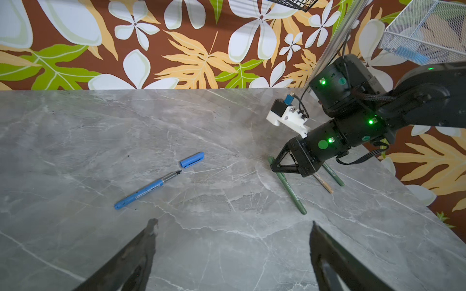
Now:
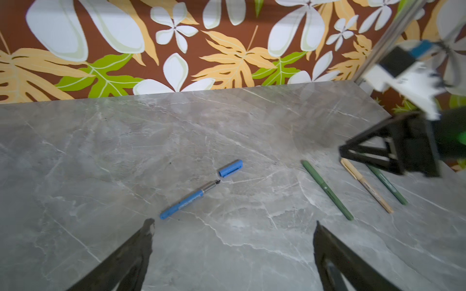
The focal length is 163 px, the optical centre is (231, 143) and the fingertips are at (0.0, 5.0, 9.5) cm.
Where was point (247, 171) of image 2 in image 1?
[208, 162]
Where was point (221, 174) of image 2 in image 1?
[182, 165]
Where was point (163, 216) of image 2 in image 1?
[117, 206]
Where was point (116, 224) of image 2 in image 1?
[60, 218]
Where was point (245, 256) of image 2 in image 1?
[204, 238]
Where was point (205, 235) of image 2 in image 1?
[164, 222]
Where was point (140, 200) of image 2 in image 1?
[92, 192]
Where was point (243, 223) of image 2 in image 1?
[202, 208]
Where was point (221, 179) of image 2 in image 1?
[183, 170]
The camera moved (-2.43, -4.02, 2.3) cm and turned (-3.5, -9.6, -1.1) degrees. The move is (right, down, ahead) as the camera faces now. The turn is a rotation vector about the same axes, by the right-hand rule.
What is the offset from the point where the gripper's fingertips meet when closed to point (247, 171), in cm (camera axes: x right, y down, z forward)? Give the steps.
Match in image 1: (208, 162)
Lens distortion: small
Without the rotation = (208, 162) rotated by (3.5, 9.6, 1.1) degrees = (235, 152)
Disparity in y = 152 - 171 = -19 px
Pixels from centre = 152 - 143 = 9 px
Depth = (focal length * move down - pixels from centre * move ahead) / disparity = (163 * (-4.02) - 9 * 2.3) / (-19) = (-655.26 - 20.7) / (-19) = -675.96 / (-19) = 35.6 cm
Right of the camera: about 3.4 cm
Down from the camera: about 5.6 cm
From the fingertips = (right, down, depth) - fingertips = (3.4, 5.6, 35.6) - (0.0, 5.0, 9.5) = (3.4, 0.6, 26.1) cm
Between the fingers? no
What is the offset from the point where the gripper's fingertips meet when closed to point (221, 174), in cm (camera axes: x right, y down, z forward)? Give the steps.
Match in image 1: (182, 165)
Lens distortion: small
Without the rotation = (182, 165) rotated by (3.5, 9.6, 1.1) degrees = (211, 154)
Disparity in y = 154 - 174 = -20 px
Pixels from centre = 154 - 143 = 11 px
Depth = (focal length * move down - pixels from centre * move ahead) / disparity = (163 * (-4.02) - 11 * 2.3) / (-20) = (-655.26 - 25.3) / (-20) = -680.56 / (-20) = 34.0 cm
Right of the camera: about -2.2 cm
Down from the camera: about 6.0 cm
From the fingertips = (right, down, depth) - fingertips = (-2.2, 6.0, 34.0) - (0.0, 5.0, 9.5) = (-2.2, 1.0, 24.5) cm
Between the fingers? no
